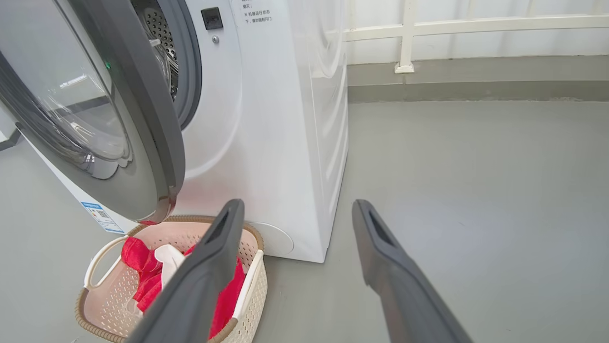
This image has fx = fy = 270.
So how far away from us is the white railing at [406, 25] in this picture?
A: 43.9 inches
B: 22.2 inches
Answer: A
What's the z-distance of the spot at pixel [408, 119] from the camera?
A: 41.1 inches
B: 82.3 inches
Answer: A
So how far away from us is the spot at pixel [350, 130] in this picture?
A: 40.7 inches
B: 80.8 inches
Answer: A
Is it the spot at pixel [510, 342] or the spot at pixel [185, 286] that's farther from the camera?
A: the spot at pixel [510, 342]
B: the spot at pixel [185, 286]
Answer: A
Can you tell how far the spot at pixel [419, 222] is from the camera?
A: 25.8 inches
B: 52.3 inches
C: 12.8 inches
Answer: A
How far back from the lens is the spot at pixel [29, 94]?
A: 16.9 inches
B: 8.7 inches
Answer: A
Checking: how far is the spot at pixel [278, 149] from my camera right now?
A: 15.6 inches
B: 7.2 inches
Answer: A
